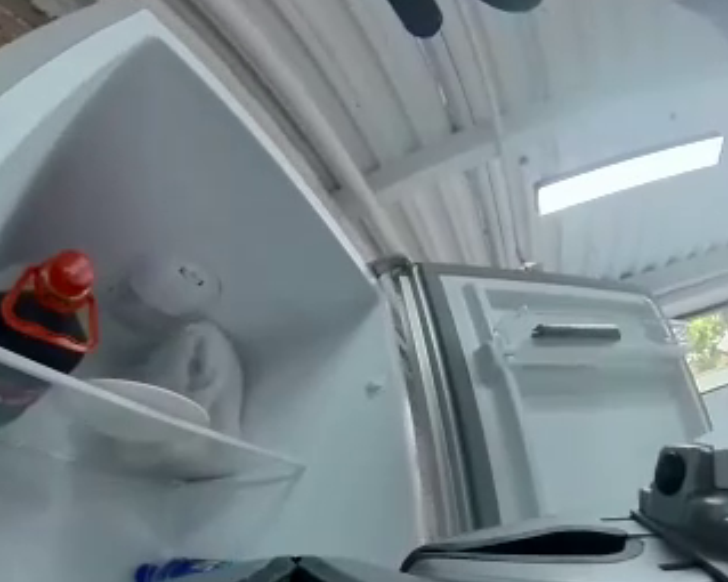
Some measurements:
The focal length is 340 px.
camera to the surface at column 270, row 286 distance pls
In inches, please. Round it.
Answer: It's about 18 inches away.
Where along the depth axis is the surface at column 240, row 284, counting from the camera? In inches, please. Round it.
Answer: The depth is 17 inches.
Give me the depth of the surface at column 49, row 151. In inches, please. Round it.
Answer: The surface at column 49, row 151 sits about 10 inches away.
